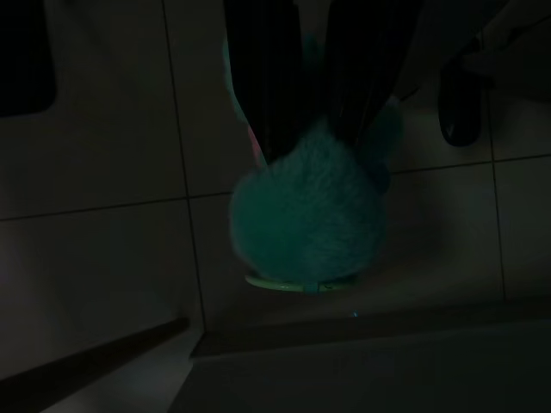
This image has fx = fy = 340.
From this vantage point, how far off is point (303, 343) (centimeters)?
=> About 61.2 cm from the camera.
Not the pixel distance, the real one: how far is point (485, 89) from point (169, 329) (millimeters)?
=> Looks like 750 mm.
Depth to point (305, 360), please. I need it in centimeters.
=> 55.3 cm or so.
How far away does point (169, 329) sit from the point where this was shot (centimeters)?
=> 63.1 cm.
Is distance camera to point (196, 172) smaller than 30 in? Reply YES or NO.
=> YES
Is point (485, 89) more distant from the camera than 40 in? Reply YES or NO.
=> NO
